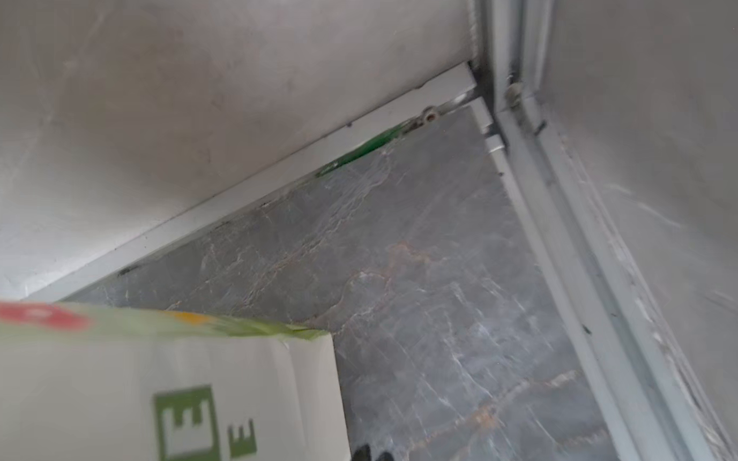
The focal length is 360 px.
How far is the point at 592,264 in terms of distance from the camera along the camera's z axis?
8.79 inches

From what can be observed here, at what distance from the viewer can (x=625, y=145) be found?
0.575ft

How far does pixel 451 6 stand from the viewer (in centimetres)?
21.4

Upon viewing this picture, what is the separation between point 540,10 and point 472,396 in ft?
0.654

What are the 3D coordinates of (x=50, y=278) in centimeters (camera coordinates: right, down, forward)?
(-29.1, 4.2, 33.1)

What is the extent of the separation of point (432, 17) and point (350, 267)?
0.146 metres

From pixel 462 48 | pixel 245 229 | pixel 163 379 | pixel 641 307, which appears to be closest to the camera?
pixel 163 379

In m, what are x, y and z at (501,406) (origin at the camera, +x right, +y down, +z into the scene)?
(0.068, 0.086, 0.179)

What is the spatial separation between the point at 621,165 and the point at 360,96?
160mm

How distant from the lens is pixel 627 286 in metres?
0.210

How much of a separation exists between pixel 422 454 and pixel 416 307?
0.245 feet

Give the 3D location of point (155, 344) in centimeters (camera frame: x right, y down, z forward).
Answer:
(-6.9, 3.5, 11.6)

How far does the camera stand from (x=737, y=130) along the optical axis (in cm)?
11.3

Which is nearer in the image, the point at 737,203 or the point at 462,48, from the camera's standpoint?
the point at 737,203

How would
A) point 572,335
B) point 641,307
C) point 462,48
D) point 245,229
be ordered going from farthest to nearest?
point 245,229 → point 462,48 → point 641,307 → point 572,335

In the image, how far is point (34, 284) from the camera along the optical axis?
0.333 metres

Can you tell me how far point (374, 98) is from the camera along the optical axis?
0.256 m

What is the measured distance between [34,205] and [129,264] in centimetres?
7.0

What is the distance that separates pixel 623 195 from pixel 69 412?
0.795 ft

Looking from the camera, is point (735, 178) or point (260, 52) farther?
point (260, 52)

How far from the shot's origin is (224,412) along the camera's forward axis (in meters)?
0.127

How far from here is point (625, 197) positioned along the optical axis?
0.626 ft

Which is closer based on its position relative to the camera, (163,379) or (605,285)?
(163,379)
